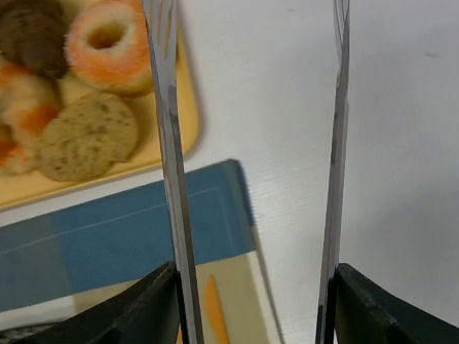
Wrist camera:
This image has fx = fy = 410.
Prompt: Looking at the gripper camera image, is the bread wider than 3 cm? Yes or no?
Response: Yes

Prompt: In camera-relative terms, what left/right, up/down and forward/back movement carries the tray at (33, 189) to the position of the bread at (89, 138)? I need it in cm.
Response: 7.1 cm to the right, 4.2 cm up, 4.1 cm back

